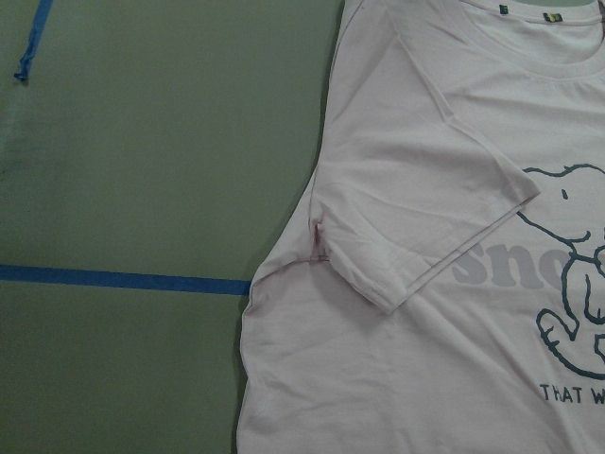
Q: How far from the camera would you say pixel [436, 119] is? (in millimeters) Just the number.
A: 365
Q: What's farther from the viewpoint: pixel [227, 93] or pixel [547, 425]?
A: pixel [227, 93]
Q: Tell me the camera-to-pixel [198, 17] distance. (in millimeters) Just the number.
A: 376
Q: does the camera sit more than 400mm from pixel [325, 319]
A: No
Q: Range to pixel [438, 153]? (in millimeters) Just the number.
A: 351
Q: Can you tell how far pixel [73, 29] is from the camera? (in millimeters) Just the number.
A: 357
